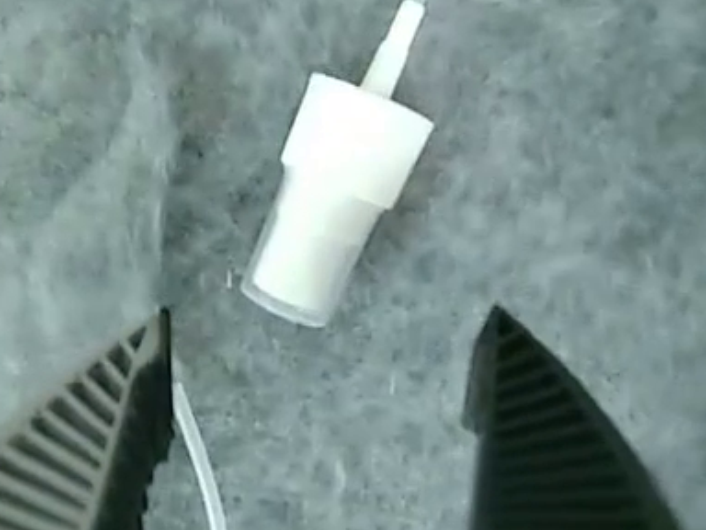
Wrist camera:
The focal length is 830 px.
Operator: Is it point [318, 113] or the loose thin tube located at [208, 501] that's farther from the camera?
Robot: the loose thin tube located at [208, 501]
Operator: I want to know how far point [337, 394] is from the camera.
Robot: ~15.8 cm
Operator: Can you estimate how far point [629, 357] is from the loose thin tube located at [208, 501]?
Robot: ~8.3 cm
